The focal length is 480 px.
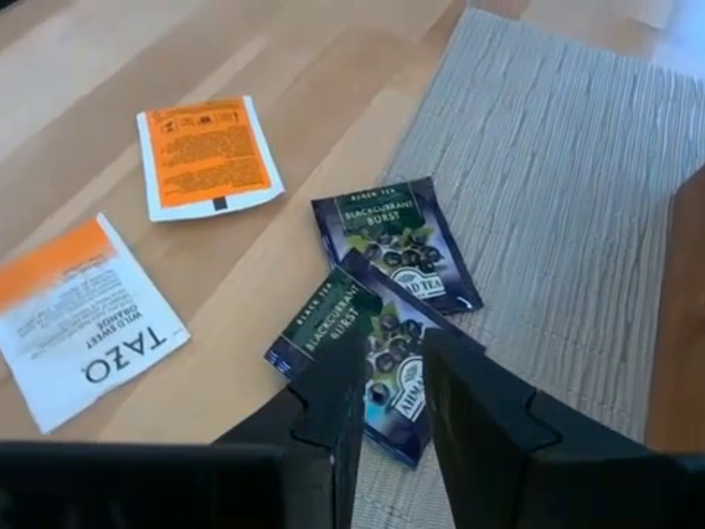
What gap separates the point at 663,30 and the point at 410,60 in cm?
21.9

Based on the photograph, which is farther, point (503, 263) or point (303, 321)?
point (503, 263)

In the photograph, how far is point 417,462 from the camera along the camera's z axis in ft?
0.61

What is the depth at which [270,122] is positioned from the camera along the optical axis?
0.905 ft

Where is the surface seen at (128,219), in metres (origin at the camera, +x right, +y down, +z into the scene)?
(-0.109, -0.022, 0.227)

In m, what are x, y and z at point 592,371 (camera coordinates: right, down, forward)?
(0.110, 0.049, 0.221)

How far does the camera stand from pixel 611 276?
251 mm

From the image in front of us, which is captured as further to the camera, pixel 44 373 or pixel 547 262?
pixel 547 262

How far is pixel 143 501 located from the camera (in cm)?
3.5

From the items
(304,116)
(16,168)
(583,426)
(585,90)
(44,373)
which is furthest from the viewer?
(585,90)

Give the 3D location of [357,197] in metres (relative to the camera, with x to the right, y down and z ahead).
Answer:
(0.002, -0.035, 0.248)

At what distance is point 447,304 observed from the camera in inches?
8.81

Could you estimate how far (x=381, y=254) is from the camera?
23.2cm

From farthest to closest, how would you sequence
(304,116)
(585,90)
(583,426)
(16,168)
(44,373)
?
(585,90)
(304,116)
(16,168)
(44,373)
(583,426)

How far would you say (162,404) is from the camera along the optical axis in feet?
0.60

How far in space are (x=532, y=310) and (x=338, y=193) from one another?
0.375 feet

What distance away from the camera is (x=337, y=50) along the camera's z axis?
1.044ft

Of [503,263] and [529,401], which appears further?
[503,263]

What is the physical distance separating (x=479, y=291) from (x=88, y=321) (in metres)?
0.18

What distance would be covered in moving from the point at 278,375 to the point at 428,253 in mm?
95

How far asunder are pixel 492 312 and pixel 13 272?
0.717 ft

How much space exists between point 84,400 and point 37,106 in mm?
176

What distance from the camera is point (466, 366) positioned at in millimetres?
84
